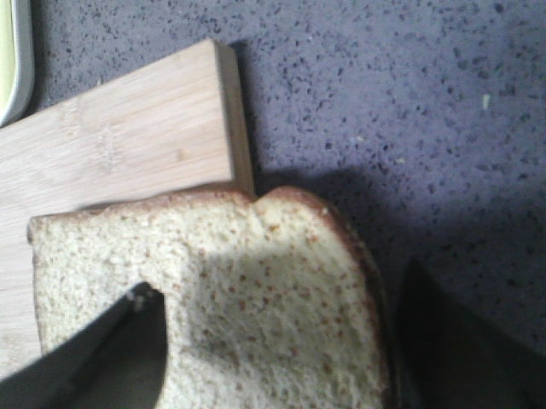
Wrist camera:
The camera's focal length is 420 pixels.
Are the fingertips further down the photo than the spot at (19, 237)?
Yes.

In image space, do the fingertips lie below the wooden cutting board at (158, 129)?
Yes.

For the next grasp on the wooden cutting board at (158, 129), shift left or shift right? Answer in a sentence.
Measured against the claw, the wooden cutting board lies left.

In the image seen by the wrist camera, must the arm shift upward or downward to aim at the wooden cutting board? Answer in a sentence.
In image space, the end effector points at the wooden cutting board after moving up.

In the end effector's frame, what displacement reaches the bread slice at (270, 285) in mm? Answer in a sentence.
Relative to the gripper's fingertips, the bread slice is positioned 3 millimetres to the left, 0 millimetres up and 12 millimetres forward.

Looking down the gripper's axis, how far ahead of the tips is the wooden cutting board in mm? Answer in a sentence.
The remaining forward travel before the fingers are even with the wooden cutting board is 74 millimetres.

